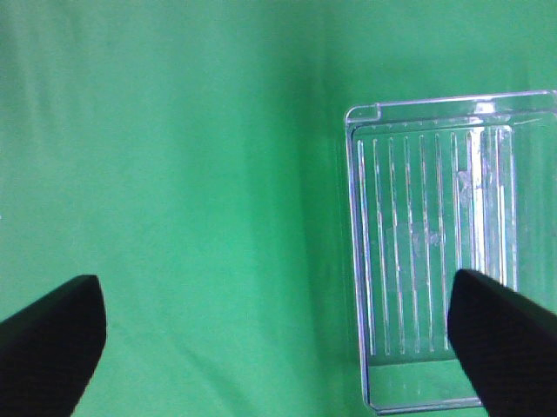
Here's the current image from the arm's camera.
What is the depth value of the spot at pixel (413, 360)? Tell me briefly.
32.5 cm or so.

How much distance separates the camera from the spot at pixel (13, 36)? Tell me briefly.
Around 29.6 cm.

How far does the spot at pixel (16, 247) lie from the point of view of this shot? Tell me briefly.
30.8 cm or so.

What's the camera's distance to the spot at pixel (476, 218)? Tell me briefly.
31.6 cm, roughly.

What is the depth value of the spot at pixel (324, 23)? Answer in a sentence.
That's 30.2 cm.

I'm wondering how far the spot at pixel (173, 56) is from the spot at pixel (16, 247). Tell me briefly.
approx 17.5 cm

